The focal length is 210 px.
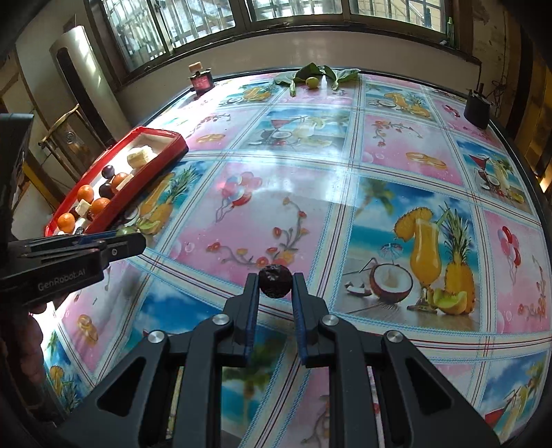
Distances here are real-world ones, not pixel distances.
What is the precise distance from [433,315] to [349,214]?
10.2 centimetres

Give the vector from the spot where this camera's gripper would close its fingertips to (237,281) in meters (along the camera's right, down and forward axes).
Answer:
(-0.027, 0.002, 0.018)

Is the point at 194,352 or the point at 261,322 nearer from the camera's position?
the point at 194,352

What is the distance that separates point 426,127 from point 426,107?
0.293 ft

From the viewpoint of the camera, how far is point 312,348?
0.222ft

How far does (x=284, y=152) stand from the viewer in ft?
0.72

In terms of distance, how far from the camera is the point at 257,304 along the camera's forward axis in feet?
0.32

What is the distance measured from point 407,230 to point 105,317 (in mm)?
282

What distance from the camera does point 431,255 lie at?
127 mm

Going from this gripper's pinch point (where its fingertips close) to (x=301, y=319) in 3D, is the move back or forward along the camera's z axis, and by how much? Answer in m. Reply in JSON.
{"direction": "back", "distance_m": 0.049}

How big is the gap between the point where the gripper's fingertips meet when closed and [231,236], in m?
0.06

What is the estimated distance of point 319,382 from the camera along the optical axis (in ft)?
0.33

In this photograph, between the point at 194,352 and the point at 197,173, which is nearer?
the point at 194,352

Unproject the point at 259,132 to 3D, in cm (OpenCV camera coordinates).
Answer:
(-1.8, -12.3, 25.7)

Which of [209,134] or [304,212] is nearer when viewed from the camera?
[304,212]

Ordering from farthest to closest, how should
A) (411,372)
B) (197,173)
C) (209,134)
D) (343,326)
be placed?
(209,134), (197,173), (343,326), (411,372)

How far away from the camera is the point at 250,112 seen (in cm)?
30.4

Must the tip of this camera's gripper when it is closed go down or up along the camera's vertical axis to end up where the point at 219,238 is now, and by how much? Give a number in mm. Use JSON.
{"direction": "up", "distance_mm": 27}

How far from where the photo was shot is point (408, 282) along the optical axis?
0.399 feet

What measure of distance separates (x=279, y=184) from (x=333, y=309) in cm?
12.0

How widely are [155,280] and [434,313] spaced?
0.716 ft

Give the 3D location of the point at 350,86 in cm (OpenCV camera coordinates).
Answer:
(14.5, -26.5, 31.8)

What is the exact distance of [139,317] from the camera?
141 mm

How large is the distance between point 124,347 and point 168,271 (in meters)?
0.08

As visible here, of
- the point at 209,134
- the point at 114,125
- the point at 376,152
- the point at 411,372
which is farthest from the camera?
the point at 114,125

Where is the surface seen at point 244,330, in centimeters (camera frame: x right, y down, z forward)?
(-1.1, 3.9, 7.3)

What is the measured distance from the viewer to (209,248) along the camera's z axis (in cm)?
16.7
